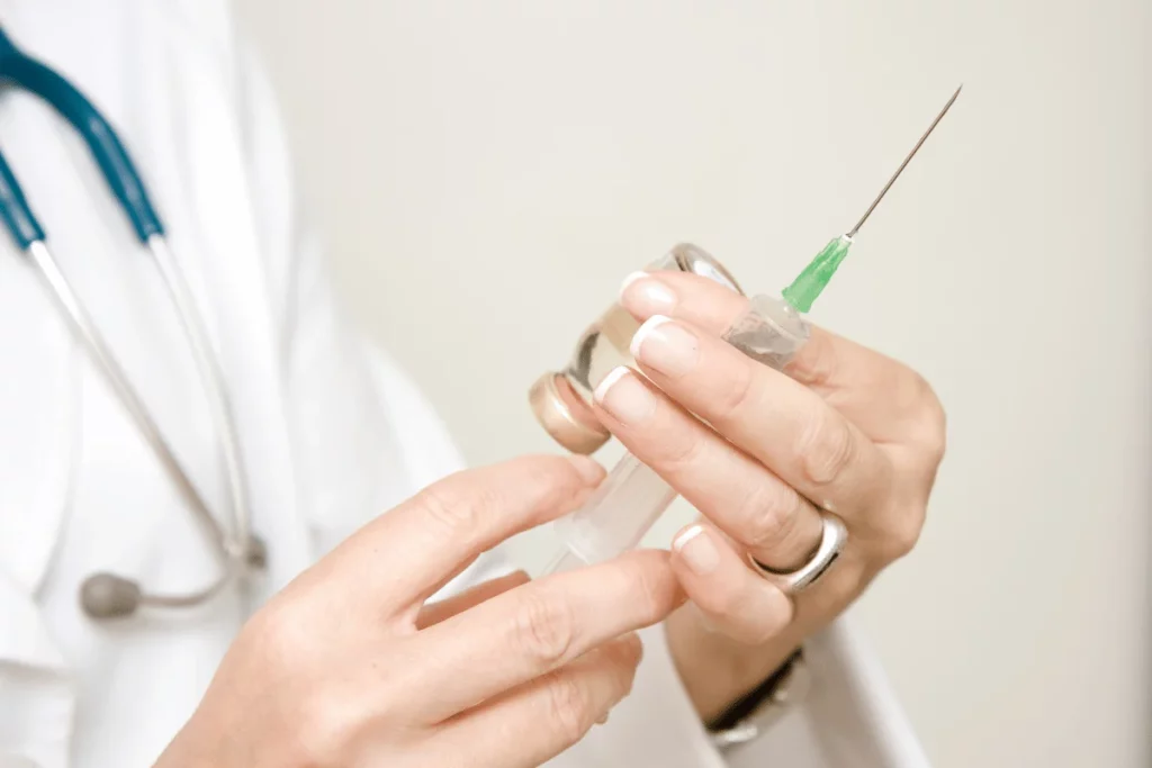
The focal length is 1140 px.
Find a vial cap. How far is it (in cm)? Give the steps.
Position in the image: (564, 417)
Edge pixels: (533, 384), (593, 451)
Size in pixels = sqrt((593 - 533)^2 + (451 - 384)^2) = 90 px
True size ≈ 1.9 cm
Distance from the camera = focal length * true size / size in pixels = 1140 * 1.9 / 90 = 24.1 cm
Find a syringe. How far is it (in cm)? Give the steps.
Position in the image: (756, 341)
Edge pixels: (548, 572), (960, 89)
Size in pixels = sqrt((960 - 548)^2 + (572 - 89)^2) = 635 px
True size ≈ 13.8 cm
Distance from the camera = focal length * true size / size in pixels = 1140 * 13.8 / 635 = 24.8 cm
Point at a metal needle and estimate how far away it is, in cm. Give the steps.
Position in the image: (903, 163)
Edge pixels: (849, 237), (963, 84)
Size in pixels = sqrt((963 - 849)^2 + (237 - 84)^2) = 191 px
True size ≈ 3.8 cm
Distance from the camera = focal length * true size / size in pixels = 1140 * 3.8 / 191 = 22.7 cm
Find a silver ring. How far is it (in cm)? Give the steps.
Position in the image: (813, 563)
Edge pixels: (775, 584), (847, 530)
Size in pixels = sqrt((847 - 775)^2 + (584 - 530)^2) = 90 px
True size ≈ 2.0 cm
Distance from the camera = focal length * true size / size in pixels = 1140 * 2.0 / 90 = 25.3 cm
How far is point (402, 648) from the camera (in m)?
0.212
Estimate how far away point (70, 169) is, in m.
0.316
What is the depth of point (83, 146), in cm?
32.1
